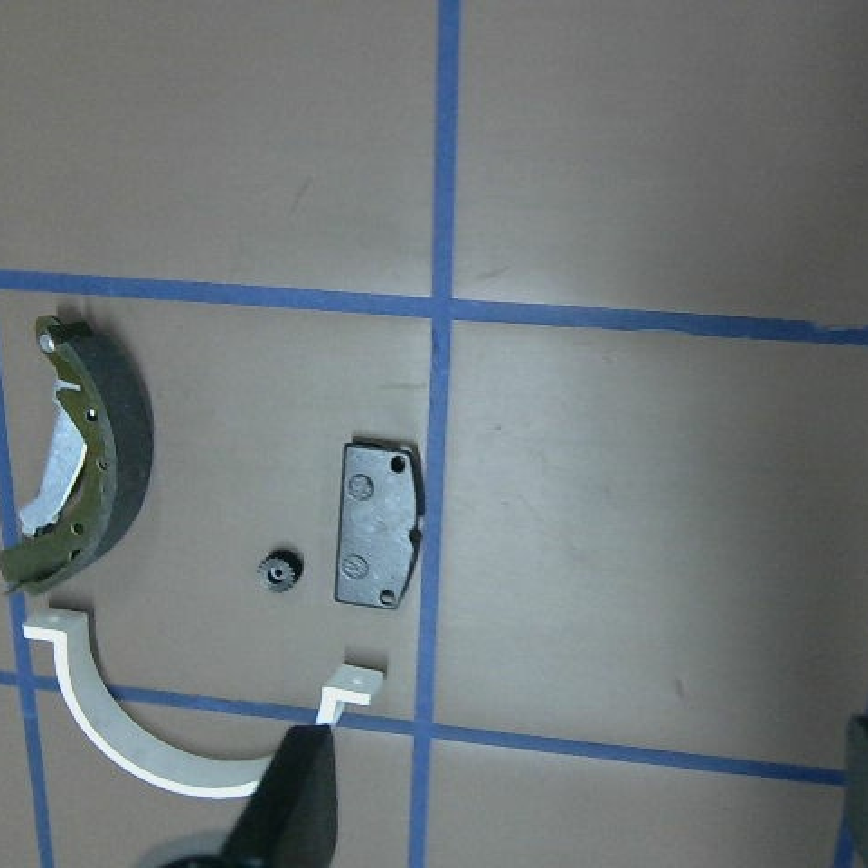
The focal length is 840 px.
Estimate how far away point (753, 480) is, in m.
0.414
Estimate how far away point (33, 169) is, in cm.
41.3
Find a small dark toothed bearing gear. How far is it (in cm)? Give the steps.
Position in the image: (281, 568)
Edges: (264, 586), (298, 553)
Size in the image = sqrt((298 - 264)^2 + (586 - 553)^2) = 47 px
Real size ≈ 2.4 cm
Distance from the camera = focal length * real size / size in the image = 840 * 2.4 / 47 = 42.9 cm
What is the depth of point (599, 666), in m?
0.452
